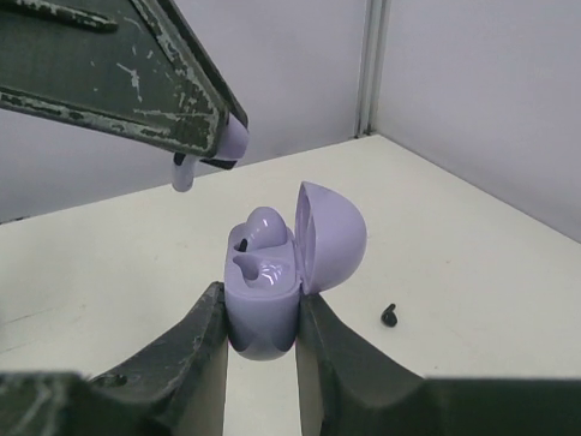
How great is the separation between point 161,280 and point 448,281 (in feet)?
1.071

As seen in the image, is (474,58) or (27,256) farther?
(474,58)

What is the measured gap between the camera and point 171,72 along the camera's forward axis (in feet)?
0.340

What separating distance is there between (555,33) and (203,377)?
66.5cm

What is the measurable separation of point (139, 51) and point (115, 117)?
0.051 ft

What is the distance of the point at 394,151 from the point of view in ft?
2.711

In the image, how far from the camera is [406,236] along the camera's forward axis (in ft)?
1.997

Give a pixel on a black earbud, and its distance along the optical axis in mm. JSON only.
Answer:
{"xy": [390, 314], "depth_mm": 479}

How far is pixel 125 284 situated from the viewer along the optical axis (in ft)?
1.702

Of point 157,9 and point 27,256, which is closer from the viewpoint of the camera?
point 157,9

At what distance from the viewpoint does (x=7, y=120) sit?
64.3 cm

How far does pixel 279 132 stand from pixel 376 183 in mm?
241

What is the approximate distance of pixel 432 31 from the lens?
2.480 feet

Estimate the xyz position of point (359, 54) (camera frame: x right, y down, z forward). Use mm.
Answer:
(127, -303, 887)

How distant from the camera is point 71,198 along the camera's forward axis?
741 mm

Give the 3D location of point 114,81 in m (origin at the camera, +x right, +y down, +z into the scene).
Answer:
(-0.039, -0.031, 0.104)

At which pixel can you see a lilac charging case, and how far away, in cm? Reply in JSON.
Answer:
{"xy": [264, 296], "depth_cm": 11.6}

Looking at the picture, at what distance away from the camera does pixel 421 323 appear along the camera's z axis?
1.566ft

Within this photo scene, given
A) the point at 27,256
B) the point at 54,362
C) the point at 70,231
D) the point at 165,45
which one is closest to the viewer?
the point at 165,45
